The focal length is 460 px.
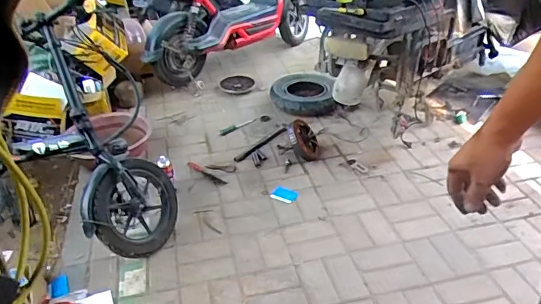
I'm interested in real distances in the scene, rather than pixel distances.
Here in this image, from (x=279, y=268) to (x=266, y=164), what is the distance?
2.096 feet

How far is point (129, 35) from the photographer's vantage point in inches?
109.57

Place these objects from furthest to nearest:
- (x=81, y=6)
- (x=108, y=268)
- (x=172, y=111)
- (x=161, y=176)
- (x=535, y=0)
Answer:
(x=172, y=111)
(x=535, y=0)
(x=161, y=176)
(x=108, y=268)
(x=81, y=6)

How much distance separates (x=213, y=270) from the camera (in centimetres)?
157.4

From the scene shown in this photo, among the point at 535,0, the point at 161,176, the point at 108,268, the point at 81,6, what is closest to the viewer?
the point at 81,6

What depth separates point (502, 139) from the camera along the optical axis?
1.795 ft

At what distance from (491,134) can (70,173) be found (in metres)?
1.905

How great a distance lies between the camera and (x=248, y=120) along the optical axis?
2.442 metres

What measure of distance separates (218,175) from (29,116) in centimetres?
89.7

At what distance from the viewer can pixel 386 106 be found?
239.2cm

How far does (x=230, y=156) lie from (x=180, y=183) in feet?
0.938

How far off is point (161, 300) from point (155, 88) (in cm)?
165.2

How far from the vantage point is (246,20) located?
267.1cm

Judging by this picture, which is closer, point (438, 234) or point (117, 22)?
point (438, 234)

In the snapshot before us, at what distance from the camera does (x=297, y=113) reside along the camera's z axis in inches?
95.24

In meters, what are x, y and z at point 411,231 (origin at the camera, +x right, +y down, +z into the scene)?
(0.517, 0.289, 1.698)

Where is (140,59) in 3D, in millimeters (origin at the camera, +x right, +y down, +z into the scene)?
(-700, -500, 2505)

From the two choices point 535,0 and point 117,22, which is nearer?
point 535,0

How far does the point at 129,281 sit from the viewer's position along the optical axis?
153.6 cm

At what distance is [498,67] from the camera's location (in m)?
2.559

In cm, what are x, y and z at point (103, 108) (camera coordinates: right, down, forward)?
(-86.6, -22.6, 241.4)

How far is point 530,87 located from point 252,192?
1524 mm

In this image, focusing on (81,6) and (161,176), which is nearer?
(81,6)
